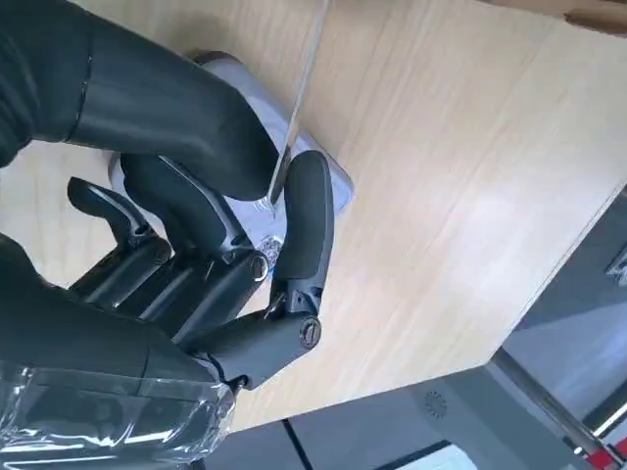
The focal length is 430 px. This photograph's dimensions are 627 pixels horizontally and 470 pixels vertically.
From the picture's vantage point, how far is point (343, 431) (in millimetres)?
2403

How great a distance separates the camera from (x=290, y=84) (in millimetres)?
227

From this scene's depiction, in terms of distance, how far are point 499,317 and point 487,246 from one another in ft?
0.566

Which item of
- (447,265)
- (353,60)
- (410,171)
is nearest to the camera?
(353,60)

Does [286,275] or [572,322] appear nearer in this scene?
[286,275]

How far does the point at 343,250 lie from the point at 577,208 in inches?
12.71

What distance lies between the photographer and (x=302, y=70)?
225mm

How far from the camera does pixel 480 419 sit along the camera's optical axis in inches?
50.30

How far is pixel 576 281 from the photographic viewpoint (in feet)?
9.260

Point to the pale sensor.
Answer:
[340,186]

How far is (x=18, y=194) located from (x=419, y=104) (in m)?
0.237

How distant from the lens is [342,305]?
1.199ft

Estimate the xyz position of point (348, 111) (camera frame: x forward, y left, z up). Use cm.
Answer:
(25.5, -2.0, 7.4)

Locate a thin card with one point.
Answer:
(294, 126)

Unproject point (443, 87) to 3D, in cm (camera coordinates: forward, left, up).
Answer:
(28.4, -8.5, 9.7)

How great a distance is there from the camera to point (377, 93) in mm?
259

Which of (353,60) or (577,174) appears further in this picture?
(577,174)

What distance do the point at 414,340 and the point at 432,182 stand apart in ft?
0.726

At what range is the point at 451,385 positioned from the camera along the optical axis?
1.376 m
